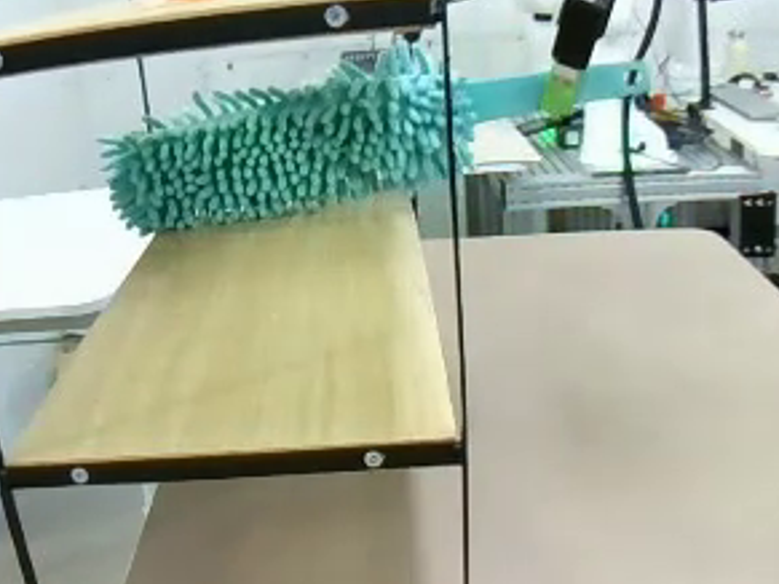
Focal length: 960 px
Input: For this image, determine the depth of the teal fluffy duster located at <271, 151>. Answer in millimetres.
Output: The teal fluffy duster located at <271, 151> sits about 685 mm away.
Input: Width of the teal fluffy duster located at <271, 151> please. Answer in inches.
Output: I'd estimate 3.7 in.
